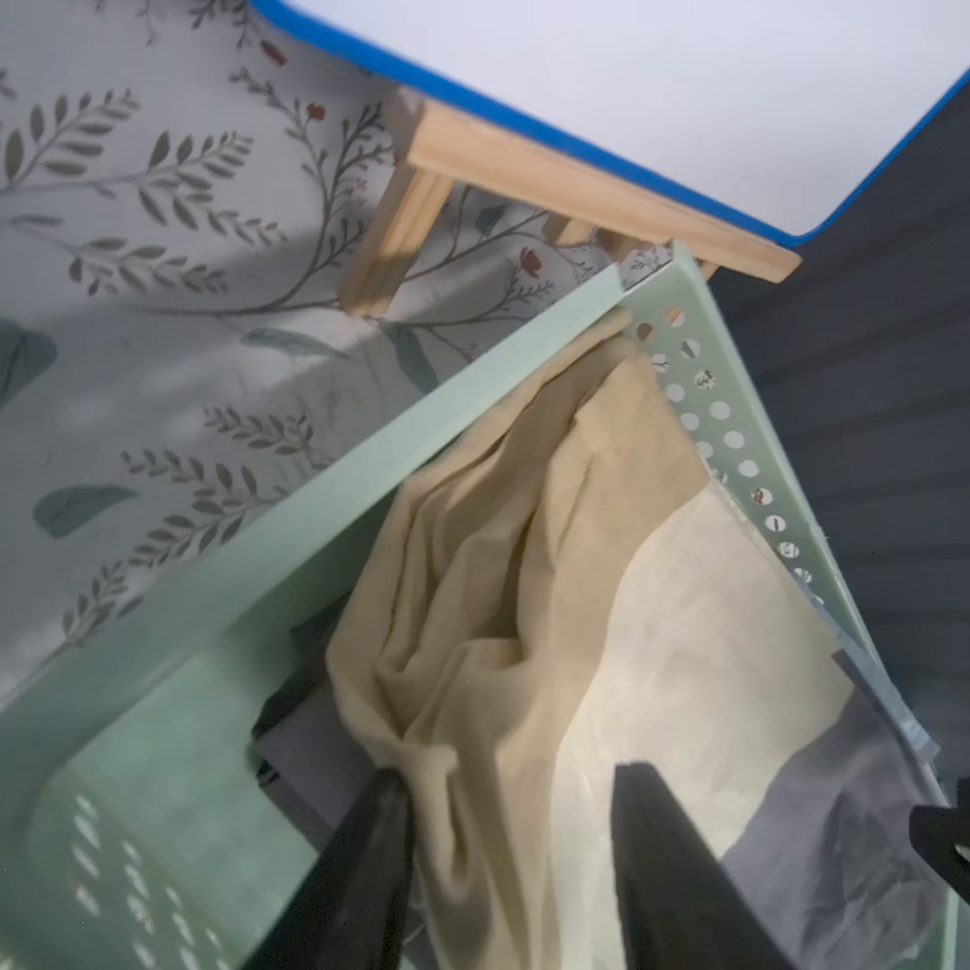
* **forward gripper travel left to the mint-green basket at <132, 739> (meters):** 0.04
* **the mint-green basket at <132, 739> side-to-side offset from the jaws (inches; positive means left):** 4
